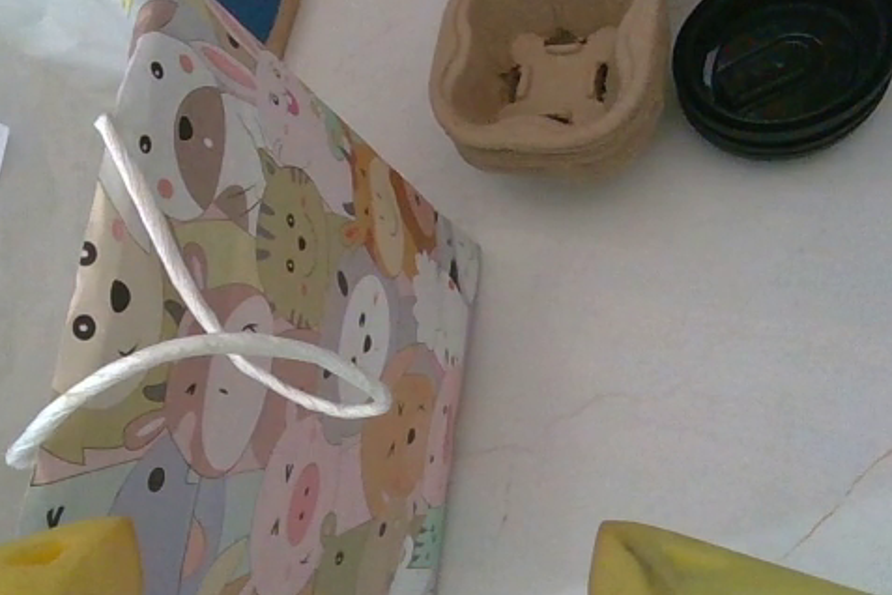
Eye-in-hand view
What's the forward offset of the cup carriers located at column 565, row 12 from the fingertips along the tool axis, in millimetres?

325 millimetres

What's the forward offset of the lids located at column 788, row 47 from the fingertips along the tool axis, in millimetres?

291 millimetres

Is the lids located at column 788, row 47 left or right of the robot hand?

Right

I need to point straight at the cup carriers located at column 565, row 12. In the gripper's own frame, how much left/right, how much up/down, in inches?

Right by 4.0 inches, up by 1.3 inches

